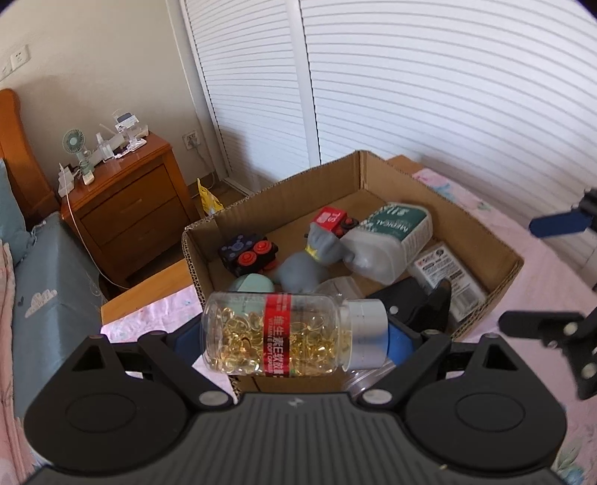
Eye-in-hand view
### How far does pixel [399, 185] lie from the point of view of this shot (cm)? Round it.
about 31 centimetres

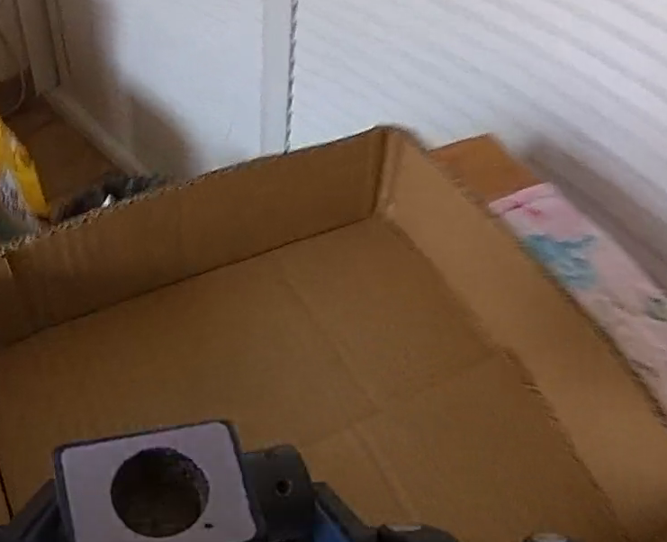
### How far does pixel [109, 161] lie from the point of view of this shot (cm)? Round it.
about 128 centimetres

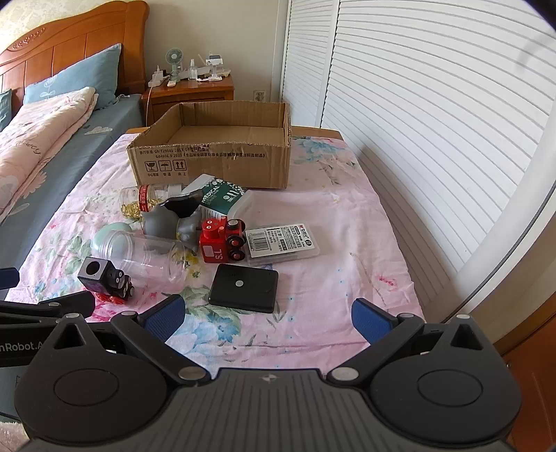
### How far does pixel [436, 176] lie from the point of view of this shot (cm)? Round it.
about 41 centimetres

